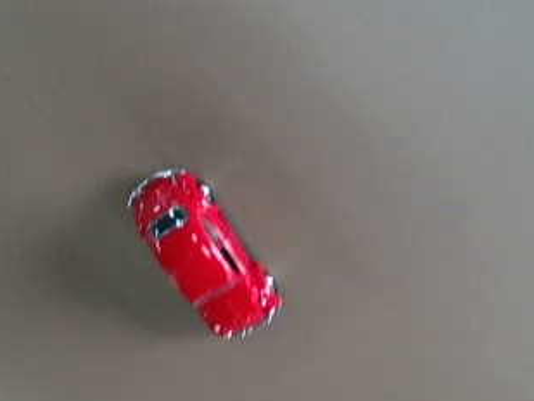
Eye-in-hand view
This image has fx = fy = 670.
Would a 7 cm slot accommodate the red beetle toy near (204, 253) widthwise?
yes
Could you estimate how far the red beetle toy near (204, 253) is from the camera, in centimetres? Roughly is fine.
Maybe 36 cm.
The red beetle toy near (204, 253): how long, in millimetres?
It's about 102 mm long.
